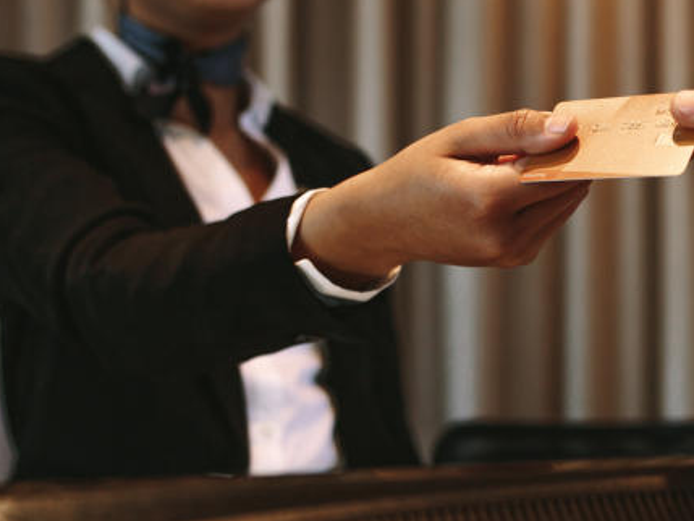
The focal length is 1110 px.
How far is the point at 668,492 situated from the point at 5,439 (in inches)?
60.7

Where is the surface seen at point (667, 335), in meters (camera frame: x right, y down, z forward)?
(0.66, 0.16, 2.24)

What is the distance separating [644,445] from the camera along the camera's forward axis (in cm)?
160

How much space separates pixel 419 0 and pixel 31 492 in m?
1.77

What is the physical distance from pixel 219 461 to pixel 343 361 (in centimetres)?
24

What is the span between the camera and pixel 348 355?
1369 mm

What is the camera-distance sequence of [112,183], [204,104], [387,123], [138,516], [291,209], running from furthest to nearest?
1. [387,123]
2. [204,104]
3. [112,183]
4. [291,209]
5. [138,516]

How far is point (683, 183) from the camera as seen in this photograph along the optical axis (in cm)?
226

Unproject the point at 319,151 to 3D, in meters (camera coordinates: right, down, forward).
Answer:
(-0.03, -0.15, 1.52)

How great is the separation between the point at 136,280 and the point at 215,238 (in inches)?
3.8

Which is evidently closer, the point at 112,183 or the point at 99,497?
the point at 99,497

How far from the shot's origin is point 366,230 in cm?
73

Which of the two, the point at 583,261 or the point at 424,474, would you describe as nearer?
the point at 424,474

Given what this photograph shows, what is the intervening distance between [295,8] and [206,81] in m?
0.53

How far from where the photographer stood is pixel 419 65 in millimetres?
2016

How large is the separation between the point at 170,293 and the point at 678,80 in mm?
1653

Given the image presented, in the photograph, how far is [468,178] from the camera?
2.17ft

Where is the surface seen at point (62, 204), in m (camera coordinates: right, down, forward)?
(-0.25, -0.05, 1.04)

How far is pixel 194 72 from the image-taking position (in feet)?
4.61

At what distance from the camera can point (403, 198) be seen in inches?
27.3

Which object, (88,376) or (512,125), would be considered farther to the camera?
(88,376)

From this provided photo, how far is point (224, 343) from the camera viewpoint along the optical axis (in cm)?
85

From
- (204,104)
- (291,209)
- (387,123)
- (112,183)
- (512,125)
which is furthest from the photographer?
(387,123)
